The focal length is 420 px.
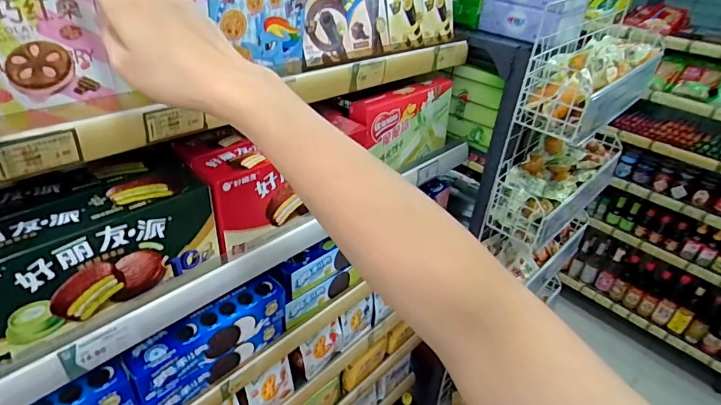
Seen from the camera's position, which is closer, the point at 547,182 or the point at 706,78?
the point at 547,182

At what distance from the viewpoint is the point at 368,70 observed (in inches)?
23.35

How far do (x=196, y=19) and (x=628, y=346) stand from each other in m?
2.319

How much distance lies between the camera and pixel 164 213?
42.4cm

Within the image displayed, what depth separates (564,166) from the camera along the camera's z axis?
84.2 cm

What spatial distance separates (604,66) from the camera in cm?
68.1

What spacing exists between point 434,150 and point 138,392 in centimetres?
58.7

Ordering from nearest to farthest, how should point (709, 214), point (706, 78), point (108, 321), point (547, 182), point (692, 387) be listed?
point (108, 321) → point (547, 182) → point (706, 78) → point (709, 214) → point (692, 387)

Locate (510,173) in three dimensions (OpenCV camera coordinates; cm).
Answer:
(28.1, -5.4, 78.6)

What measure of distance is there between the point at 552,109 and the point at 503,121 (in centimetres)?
11.7

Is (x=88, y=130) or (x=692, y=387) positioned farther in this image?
(x=692, y=387)

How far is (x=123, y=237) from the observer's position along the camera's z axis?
1.315 ft

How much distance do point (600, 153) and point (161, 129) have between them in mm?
882

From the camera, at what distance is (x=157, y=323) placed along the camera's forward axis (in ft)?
1.501

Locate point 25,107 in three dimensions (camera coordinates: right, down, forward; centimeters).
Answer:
(-26.7, -7.5, 33.3)

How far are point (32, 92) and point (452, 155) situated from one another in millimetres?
639

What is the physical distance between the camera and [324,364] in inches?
31.79

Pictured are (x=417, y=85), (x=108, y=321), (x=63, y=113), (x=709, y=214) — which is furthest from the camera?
(x=709, y=214)

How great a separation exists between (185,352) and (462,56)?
64.6 centimetres

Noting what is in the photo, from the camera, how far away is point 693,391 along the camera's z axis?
1.816 metres

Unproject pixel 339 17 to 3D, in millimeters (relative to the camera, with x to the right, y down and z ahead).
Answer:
(-28, -238, 540)

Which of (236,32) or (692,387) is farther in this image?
(692,387)

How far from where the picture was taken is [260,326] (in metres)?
0.600
